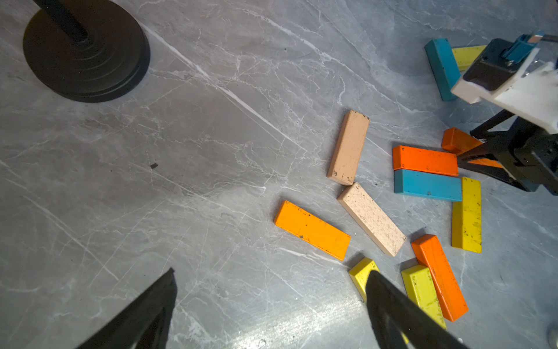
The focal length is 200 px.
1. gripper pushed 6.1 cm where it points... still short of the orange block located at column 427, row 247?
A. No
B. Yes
B
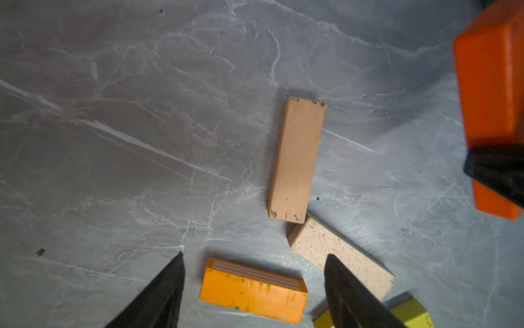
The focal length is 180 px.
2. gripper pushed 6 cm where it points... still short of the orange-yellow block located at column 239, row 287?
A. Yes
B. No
B
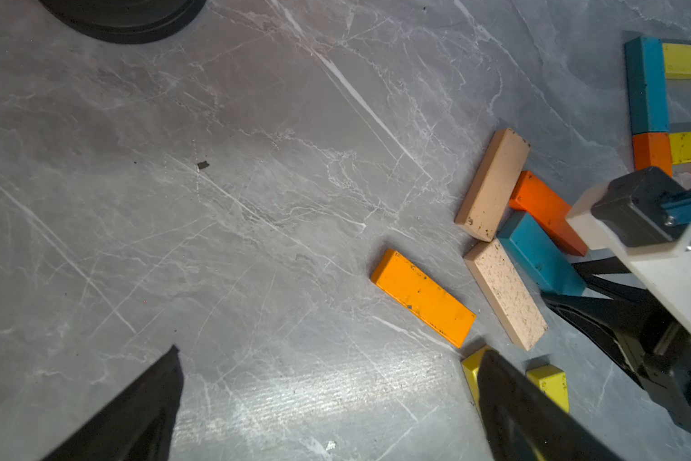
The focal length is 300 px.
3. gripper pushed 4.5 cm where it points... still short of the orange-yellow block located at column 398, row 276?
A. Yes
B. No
A
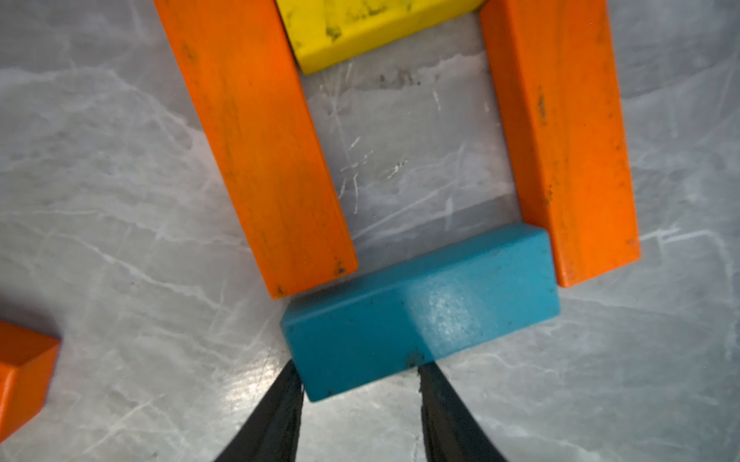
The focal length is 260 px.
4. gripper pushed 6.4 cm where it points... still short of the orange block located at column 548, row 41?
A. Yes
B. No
B
